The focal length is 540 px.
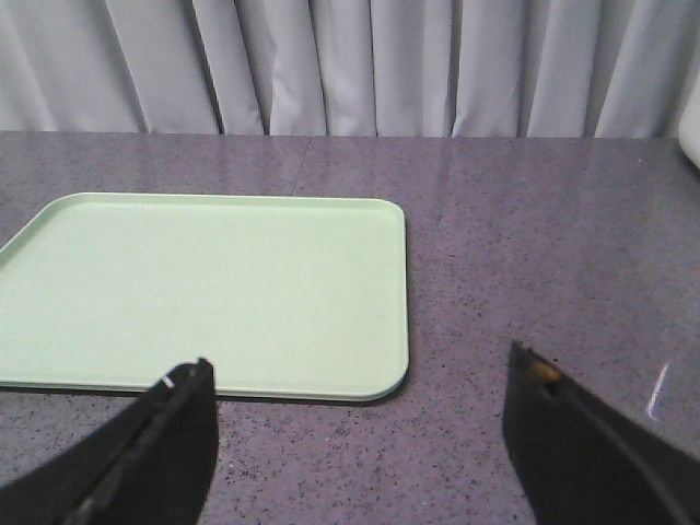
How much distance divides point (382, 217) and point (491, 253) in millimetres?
118

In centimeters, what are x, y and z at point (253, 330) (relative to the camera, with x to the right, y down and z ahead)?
(-7.3, 6.4, 42.3)

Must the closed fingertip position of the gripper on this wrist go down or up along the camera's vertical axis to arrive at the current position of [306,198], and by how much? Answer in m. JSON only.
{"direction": "up", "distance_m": 0.087}

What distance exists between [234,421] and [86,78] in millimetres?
592

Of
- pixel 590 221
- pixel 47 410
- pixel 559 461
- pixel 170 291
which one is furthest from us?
pixel 590 221

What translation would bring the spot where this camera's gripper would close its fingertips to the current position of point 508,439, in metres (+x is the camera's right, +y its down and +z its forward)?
(0.031, 0.008, -0.002)

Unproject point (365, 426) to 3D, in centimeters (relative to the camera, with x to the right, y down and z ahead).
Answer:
(1.3, 11.5, 35.3)

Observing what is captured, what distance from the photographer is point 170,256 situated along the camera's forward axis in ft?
1.660

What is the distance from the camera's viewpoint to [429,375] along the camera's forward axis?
1.268 feet

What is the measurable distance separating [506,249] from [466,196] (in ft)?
0.351

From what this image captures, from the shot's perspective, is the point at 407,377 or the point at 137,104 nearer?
the point at 407,377

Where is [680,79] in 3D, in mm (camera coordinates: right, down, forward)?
(417, -213, 677)

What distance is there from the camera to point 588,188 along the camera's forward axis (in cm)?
60.9

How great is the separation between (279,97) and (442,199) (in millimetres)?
292

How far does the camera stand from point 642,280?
0.470 metres

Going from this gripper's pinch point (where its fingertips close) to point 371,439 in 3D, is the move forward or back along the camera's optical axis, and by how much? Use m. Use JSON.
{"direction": "forward", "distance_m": 0.228}

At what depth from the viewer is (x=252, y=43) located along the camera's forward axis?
0.714 metres

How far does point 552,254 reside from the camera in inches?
19.93

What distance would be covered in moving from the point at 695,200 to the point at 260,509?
0.541 m

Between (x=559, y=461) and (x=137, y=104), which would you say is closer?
(x=559, y=461)

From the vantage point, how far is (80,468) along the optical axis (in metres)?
0.075

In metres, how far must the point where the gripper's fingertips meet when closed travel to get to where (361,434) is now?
0.246

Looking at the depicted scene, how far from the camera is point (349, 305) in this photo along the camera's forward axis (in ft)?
1.464

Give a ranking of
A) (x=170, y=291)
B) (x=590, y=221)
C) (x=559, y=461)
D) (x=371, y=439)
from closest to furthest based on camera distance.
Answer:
(x=559, y=461) < (x=371, y=439) < (x=170, y=291) < (x=590, y=221)

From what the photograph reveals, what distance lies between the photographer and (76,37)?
0.713 m

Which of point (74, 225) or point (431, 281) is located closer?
point (431, 281)

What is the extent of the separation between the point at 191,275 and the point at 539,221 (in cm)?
34.7
